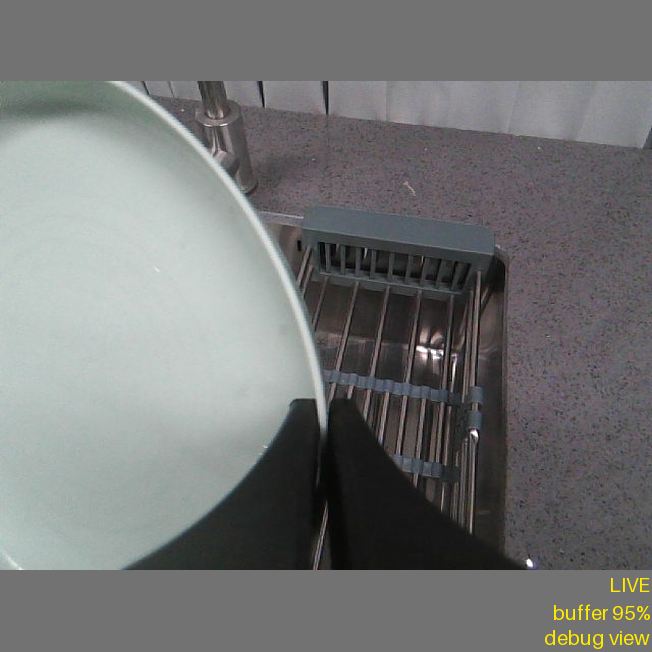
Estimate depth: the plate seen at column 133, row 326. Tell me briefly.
The depth is 15.3 centimeters.
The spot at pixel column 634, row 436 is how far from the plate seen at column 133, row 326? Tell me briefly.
Best guess: 36.6 centimeters.
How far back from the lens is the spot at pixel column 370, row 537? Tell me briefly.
About 6.5 centimeters from the camera.
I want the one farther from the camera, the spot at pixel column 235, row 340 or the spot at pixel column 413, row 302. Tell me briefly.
The spot at pixel column 413, row 302 is further.
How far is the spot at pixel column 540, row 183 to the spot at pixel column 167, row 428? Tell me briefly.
My estimate is 49.4 centimeters.
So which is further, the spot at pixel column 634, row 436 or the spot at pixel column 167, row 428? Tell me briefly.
The spot at pixel column 634, row 436.
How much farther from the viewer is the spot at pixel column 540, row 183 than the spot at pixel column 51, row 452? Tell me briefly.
The gap is 36.5 centimeters.
